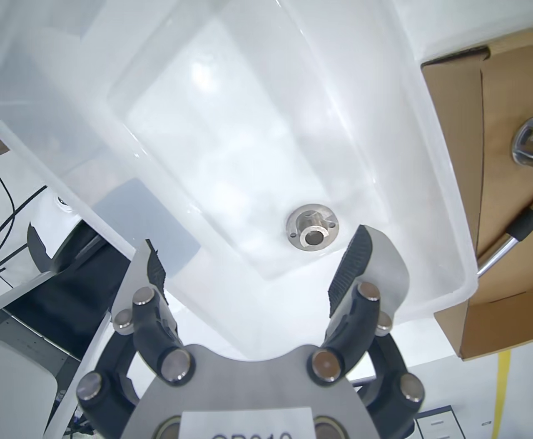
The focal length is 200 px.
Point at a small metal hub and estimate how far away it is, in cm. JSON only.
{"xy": [311, 228], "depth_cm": 20.8}
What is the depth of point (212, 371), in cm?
5.7
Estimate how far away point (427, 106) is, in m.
0.159
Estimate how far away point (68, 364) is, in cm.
43.4
